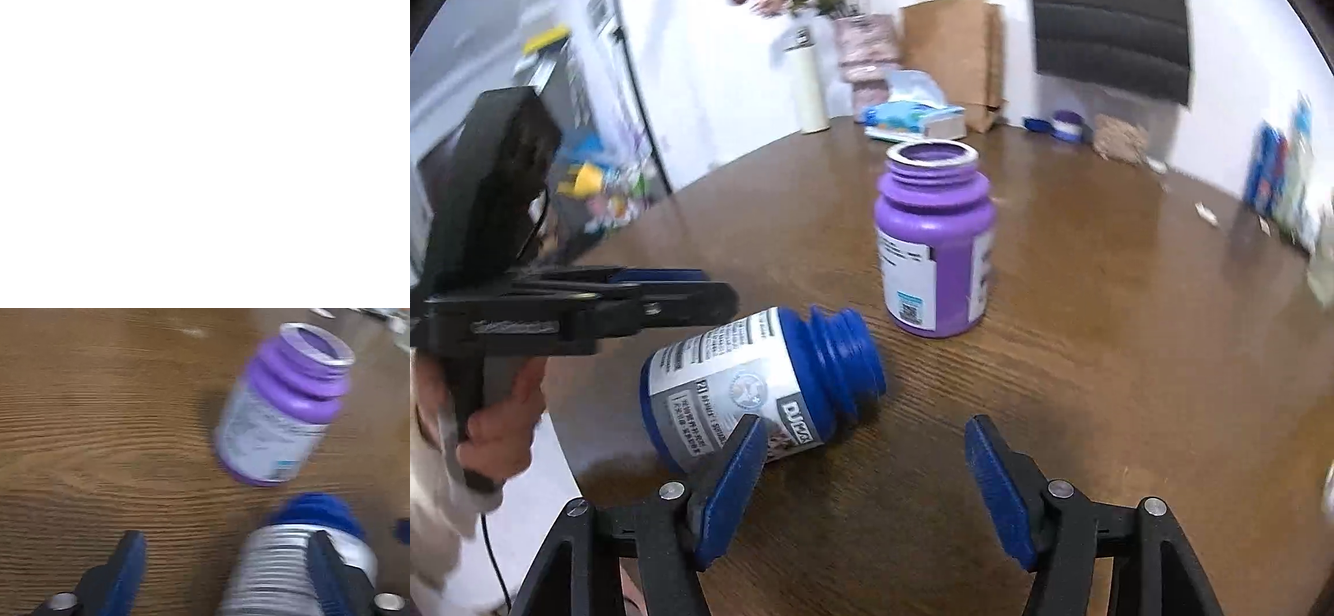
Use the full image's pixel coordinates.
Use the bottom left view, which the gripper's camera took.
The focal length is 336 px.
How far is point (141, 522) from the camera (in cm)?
19.7
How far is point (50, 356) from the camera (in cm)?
26.4
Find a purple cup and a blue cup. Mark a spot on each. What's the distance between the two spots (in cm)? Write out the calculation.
Purple cup: pixel (280, 409), depth ≈ 18.9 cm
Blue cup: pixel (291, 594), depth ≈ 12.7 cm
Offset across the image ≈ 8.3 cm
Depth offset = 18.9 − 12.7 = 6.2 cm
Total distance = √(offset across the image² + depth offset²) = √(8.3² + 6.2²) = 10.4 cm
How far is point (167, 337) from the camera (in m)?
0.34
